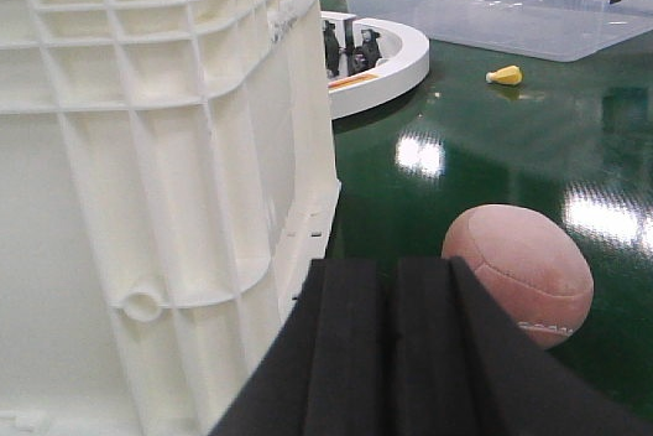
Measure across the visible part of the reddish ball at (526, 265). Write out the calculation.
True span ≈ 8.3 cm
Opposite edges: (466, 211), (585, 318)
Apparent span = √((585 − 466)² + (318 − 211)²) = 160 px
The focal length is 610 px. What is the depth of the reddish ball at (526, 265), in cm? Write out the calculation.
Distance from the camera = focal length × true span ÷ apparent span = 610 × 8.3 ÷ 160 = 31.6 cm
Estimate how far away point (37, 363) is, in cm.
28.0
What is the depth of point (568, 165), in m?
0.56
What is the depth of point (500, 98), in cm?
75.9
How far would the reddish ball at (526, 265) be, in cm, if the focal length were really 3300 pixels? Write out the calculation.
Distance from the camera = focal length × true span ÷ apparent span = 3300 × 8.3 ÷ 160 = 171.2 cm
